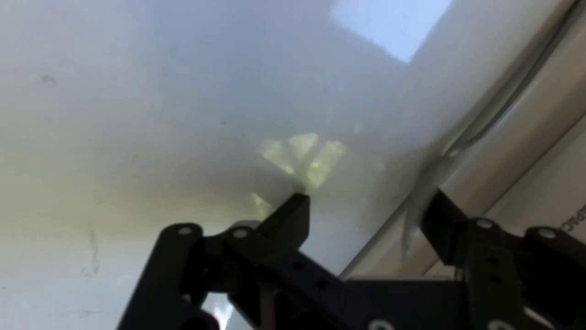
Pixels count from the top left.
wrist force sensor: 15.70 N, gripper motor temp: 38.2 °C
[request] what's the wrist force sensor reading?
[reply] The wrist force sensor reads 15.70 N.
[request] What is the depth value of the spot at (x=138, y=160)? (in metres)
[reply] 0.124 m.
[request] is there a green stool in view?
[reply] No, no green stool here.
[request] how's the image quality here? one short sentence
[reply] It's soft and somewhat blurry, with bright reflections on the white surface.
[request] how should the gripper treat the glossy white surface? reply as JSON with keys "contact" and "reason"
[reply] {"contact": "light, no dragging the fingertips", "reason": "the shiny finish could get scratched"}
